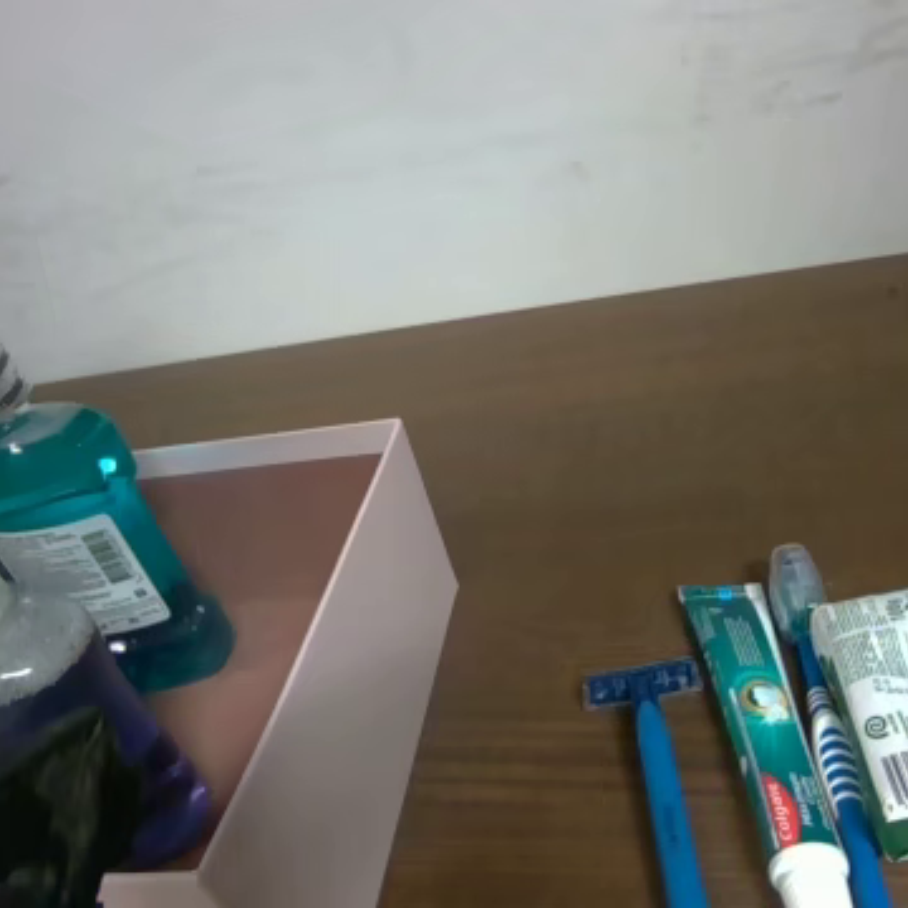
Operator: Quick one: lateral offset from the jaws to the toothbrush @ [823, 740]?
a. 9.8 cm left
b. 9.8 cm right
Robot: b. 9.8 cm right
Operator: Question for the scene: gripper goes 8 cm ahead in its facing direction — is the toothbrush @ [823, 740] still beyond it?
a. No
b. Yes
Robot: b. Yes
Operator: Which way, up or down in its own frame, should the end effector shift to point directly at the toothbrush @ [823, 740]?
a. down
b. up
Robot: a. down
